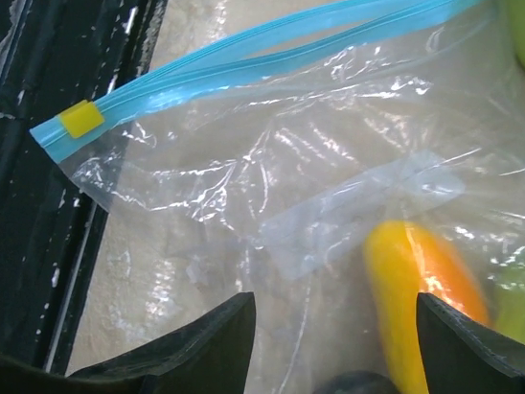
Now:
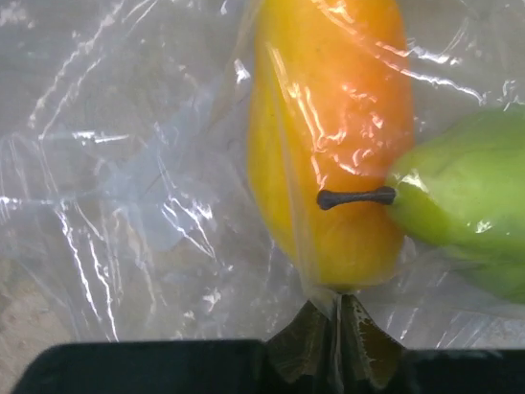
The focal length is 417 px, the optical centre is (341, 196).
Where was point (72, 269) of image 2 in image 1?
hidden
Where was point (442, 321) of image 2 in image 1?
hidden
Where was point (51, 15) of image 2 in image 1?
[227, 142]
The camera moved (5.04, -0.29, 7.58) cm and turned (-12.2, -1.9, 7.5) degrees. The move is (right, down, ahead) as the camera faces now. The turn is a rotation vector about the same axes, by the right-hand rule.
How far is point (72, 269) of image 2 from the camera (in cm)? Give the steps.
Match in image 1: hidden, so can't triangulate
Estimated depth ≈ 17.5 cm
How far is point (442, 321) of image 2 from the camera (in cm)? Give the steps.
Match in image 1: hidden, so can't triangulate
Estimated depth ≈ 18.3 cm
